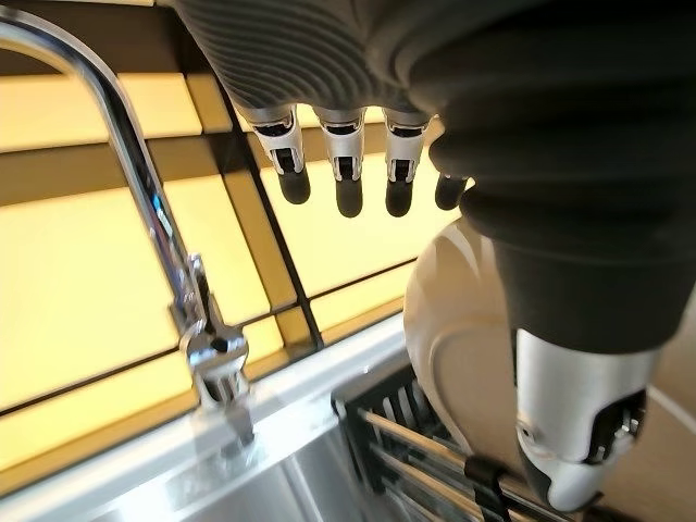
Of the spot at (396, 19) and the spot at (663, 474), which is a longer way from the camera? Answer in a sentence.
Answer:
Of the spot at (396, 19) and the spot at (663, 474), the more distant from the viewpoint is the spot at (663, 474).
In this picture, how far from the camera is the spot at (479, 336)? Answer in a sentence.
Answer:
The scene depth at the spot at (479, 336) is 14.8 centimeters.
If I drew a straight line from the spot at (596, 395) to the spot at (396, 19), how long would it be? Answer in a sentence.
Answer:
The actual distance between the spot at (596, 395) and the spot at (396, 19) is close to 7.4 centimeters.
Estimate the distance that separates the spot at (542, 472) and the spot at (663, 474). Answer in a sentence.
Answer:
The vector from the spot at (542, 472) to the spot at (663, 474) has a length of 9.3 centimeters.
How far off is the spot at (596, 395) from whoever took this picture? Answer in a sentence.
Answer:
The picture puts the spot at (596, 395) at a depth of 6.5 centimeters.
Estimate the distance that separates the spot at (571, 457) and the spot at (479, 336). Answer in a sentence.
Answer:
The vector from the spot at (571, 457) to the spot at (479, 336) has a length of 7.4 centimeters.
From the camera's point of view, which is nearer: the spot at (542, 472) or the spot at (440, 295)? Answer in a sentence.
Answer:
Of the spot at (440, 295) and the spot at (542, 472), the one nearer the lens is the spot at (542, 472).
